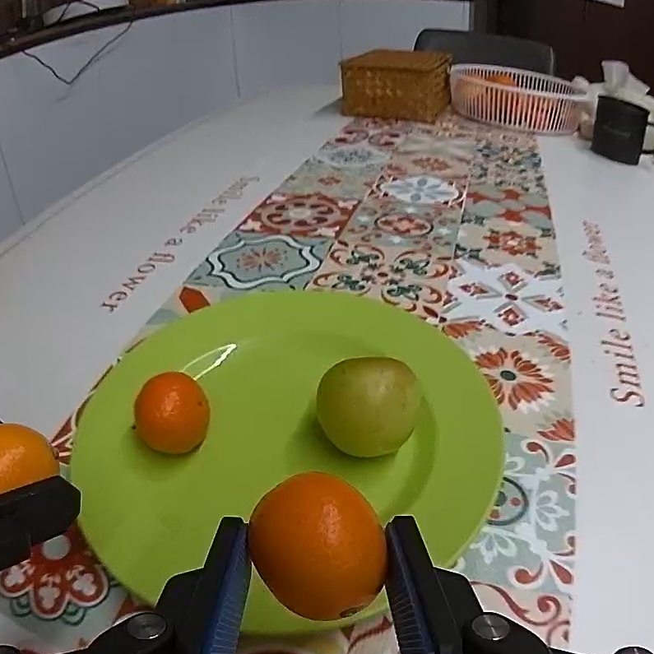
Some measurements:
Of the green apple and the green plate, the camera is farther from the green plate.
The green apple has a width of 4.8 cm.
